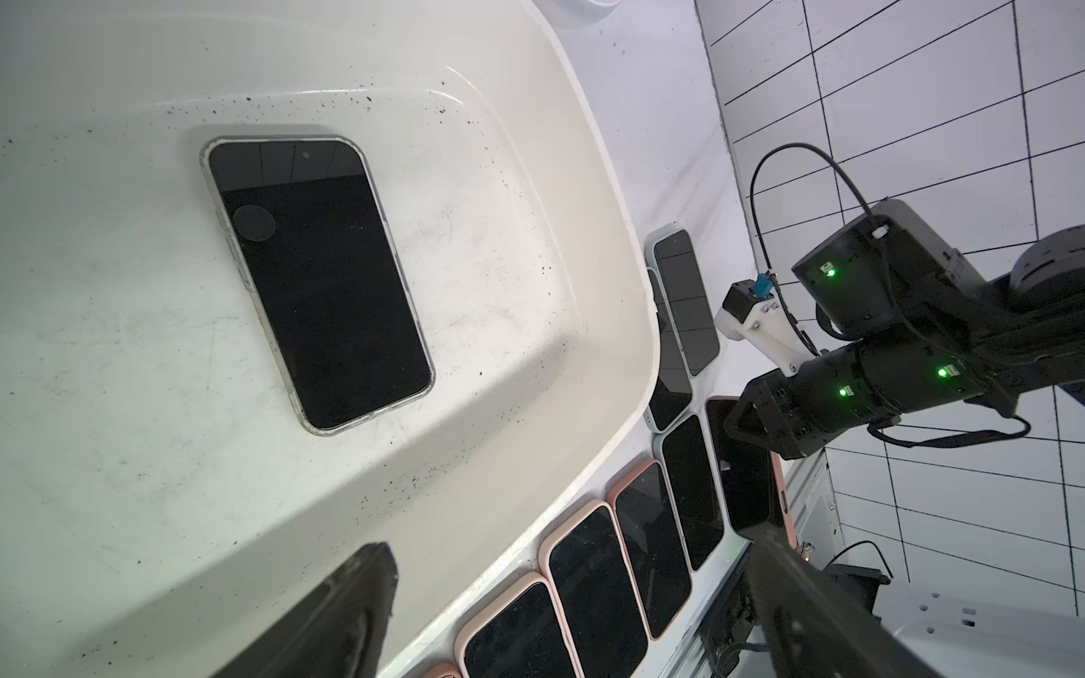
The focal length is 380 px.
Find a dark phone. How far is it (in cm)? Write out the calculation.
Position in the image: (642, 504)
Endpoints: (634, 478), (674, 615)
Span in the image = √((674 - 634)² + (615 - 478)²) = 143 px
Real span ≈ 14.3 cm
Distance = focal length · real span / span in the image = 380 · 14.3 / 143 = 38.0 cm
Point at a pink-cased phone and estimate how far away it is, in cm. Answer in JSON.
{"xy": [533, 577], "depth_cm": 28.8}
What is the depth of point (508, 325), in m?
0.294
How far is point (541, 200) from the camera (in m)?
0.311
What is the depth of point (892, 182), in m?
0.477
